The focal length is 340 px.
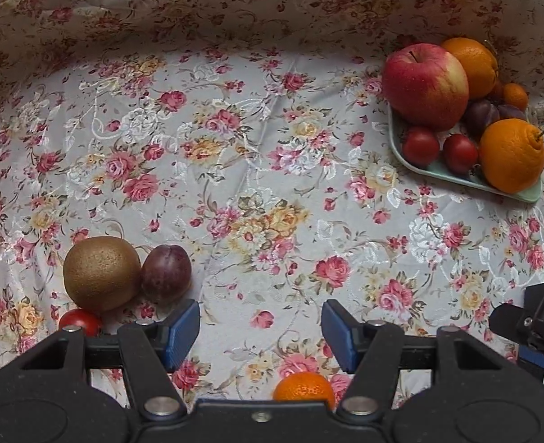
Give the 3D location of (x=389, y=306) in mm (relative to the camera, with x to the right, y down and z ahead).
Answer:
(87, 62, 233)

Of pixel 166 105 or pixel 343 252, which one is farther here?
pixel 166 105

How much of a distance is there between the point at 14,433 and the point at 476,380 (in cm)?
9.9

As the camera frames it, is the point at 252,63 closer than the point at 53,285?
No

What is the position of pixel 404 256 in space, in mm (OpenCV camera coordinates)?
(103, 27, 245)

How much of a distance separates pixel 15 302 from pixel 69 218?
0.284 feet

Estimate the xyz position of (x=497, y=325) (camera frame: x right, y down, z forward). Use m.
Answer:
(0.117, 0.053, 0.139)

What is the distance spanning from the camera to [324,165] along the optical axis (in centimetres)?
26.5

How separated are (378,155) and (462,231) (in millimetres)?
98

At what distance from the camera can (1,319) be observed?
0.21 meters

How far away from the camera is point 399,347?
0.08 metres

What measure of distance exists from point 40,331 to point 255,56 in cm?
31.2

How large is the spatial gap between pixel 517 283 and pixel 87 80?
0.46 m

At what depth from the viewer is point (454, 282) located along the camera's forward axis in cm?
24.0

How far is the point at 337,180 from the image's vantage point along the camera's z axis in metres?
0.26

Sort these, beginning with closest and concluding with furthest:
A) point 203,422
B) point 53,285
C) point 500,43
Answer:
1. point 203,422
2. point 53,285
3. point 500,43

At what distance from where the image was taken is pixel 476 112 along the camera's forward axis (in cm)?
26.5

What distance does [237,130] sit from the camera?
27.1cm

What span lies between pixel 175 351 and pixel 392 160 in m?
0.24

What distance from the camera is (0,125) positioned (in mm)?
271

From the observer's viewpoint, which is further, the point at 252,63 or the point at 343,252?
the point at 252,63

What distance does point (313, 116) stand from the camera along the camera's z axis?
279mm

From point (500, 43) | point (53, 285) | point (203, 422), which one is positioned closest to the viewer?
point (203, 422)
